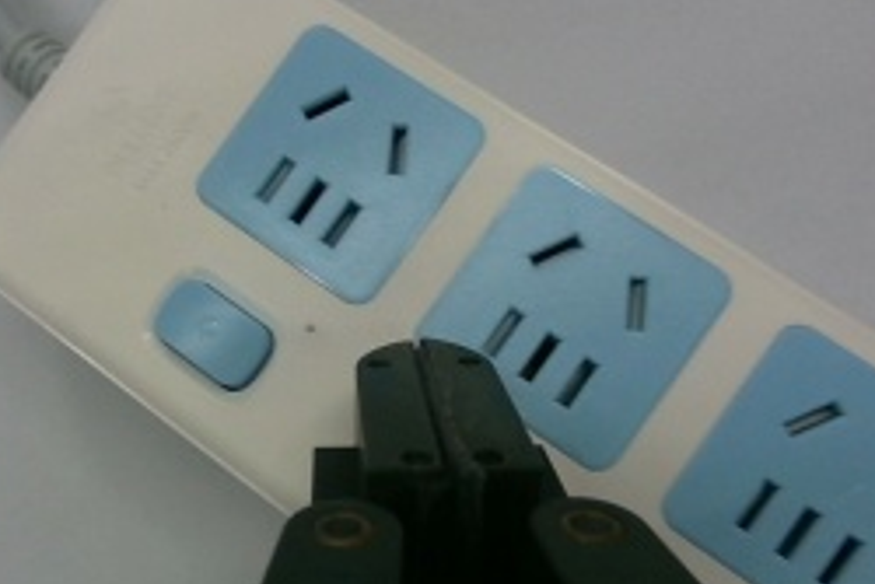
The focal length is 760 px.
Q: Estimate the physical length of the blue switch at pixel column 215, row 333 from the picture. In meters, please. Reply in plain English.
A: Maybe 0.019 metres.
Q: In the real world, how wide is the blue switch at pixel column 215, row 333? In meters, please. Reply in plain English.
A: Maybe 0.011 metres.
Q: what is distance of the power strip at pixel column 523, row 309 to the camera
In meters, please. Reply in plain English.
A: I'd say 0.111 metres.
